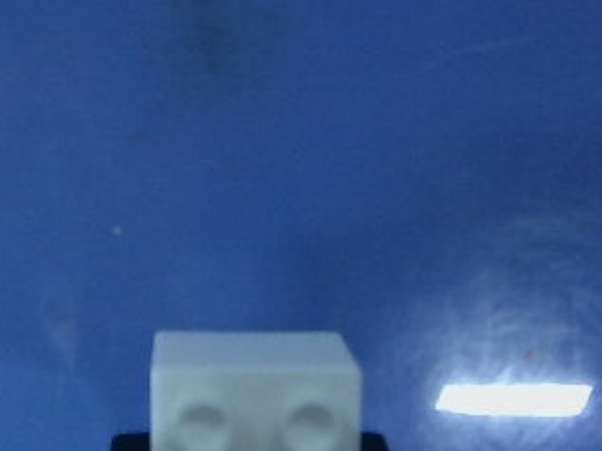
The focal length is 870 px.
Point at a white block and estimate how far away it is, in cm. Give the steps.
Position in the image: (251, 408)
Edges: (151, 449), (357, 449)
Apparent span = 357 − 151 = 206 px
Real span ≈ 3.1 cm
Depth = focal length × real span ÷ apparent span = 870 × 3.1 ÷ 206 = 13.1 cm
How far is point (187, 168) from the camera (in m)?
0.175
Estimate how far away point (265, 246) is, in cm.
17.6
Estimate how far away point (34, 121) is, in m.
0.175
